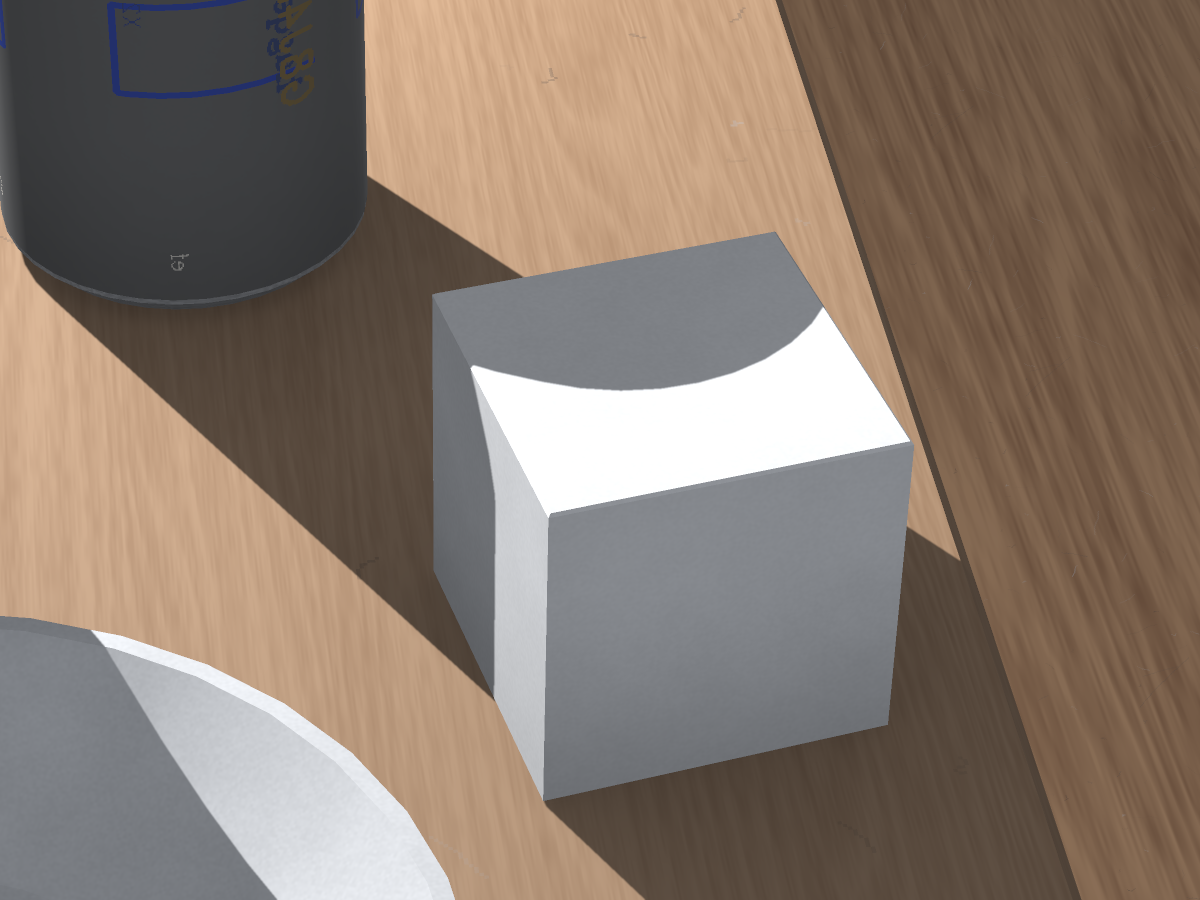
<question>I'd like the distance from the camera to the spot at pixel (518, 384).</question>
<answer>56.7 centimetres</answer>
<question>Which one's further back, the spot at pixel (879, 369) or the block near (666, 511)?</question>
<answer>the spot at pixel (879, 369)</answer>
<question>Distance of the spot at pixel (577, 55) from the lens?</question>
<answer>74.2 centimetres</answer>
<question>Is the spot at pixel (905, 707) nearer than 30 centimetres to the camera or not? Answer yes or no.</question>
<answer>no</answer>
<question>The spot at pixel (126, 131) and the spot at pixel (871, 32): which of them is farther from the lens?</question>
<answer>the spot at pixel (871, 32)</answer>
